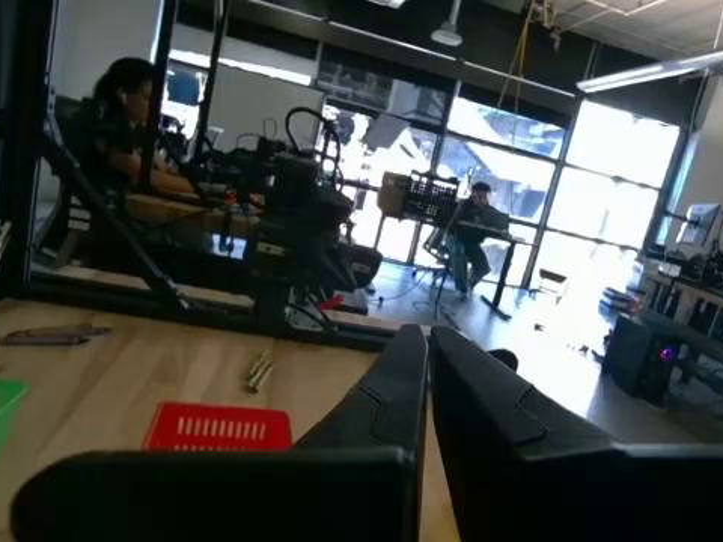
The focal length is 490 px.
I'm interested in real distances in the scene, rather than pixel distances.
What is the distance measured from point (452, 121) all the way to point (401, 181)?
89.2cm

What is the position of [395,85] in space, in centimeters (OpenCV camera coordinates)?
(29.5, -158.0, 414.6)

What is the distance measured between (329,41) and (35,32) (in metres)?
3.80

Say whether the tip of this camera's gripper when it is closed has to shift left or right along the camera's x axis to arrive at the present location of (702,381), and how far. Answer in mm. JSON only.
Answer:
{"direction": "right", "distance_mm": 2354}

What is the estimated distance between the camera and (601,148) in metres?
4.25

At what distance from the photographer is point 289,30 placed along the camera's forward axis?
4064 millimetres

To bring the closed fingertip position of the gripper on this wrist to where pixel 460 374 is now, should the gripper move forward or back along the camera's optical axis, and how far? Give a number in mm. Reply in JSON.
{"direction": "back", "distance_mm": 28}

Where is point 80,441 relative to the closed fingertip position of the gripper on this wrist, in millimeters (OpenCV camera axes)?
(-264, 133, 336)

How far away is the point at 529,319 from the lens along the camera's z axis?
4432 millimetres

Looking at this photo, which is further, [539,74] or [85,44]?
[539,74]

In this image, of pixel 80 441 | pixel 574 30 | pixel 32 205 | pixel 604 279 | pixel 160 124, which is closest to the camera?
pixel 80 441

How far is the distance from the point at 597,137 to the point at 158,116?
377.7 cm

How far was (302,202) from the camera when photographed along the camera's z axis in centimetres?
63.4

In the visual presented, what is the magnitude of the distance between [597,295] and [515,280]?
773 mm

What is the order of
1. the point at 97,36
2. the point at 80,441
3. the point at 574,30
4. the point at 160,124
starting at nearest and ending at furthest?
the point at 80,441 → the point at 160,124 → the point at 97,36 → the point at 574,30

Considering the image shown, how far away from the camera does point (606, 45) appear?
4.12 meters

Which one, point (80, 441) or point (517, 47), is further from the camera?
point (517, 47)

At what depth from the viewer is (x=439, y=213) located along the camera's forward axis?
12.650 feet

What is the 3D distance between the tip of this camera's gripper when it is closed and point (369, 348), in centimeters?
70.9

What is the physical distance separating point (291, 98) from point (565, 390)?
2384 millimetres

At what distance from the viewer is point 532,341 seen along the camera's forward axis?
390.3cm

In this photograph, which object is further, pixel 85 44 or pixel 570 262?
pixel 570 262

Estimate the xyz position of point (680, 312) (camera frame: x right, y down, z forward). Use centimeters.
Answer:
(234.3, 30.4, 345.8)

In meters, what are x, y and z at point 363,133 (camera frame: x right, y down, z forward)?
(0.028, -1.179, 4.202)

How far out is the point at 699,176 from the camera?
13.239 feet

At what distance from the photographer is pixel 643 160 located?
4.25 metres

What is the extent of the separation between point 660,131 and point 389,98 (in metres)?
2.44
